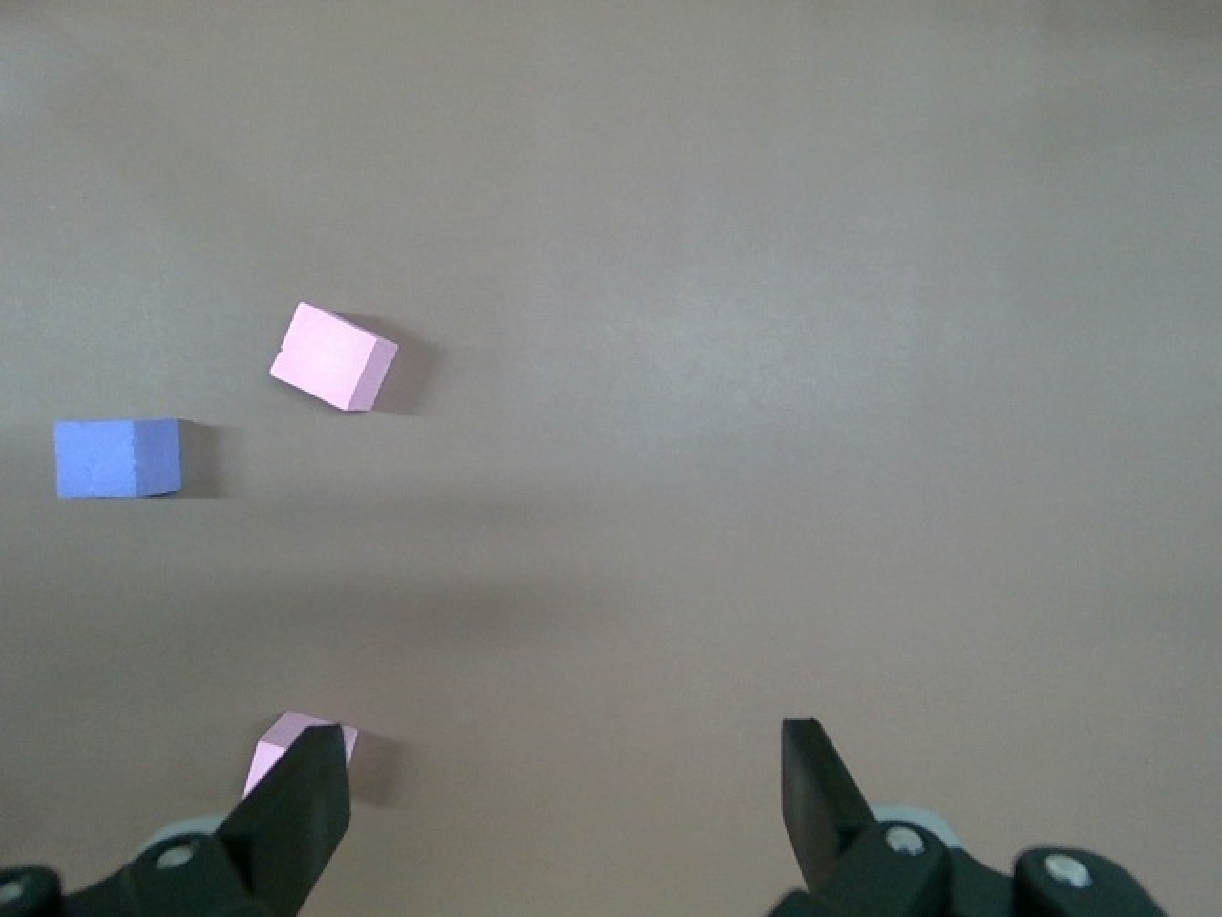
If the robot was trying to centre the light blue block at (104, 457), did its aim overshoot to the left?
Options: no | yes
no
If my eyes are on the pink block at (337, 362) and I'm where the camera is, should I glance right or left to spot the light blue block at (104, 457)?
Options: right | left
left
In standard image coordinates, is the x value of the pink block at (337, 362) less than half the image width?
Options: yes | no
yes
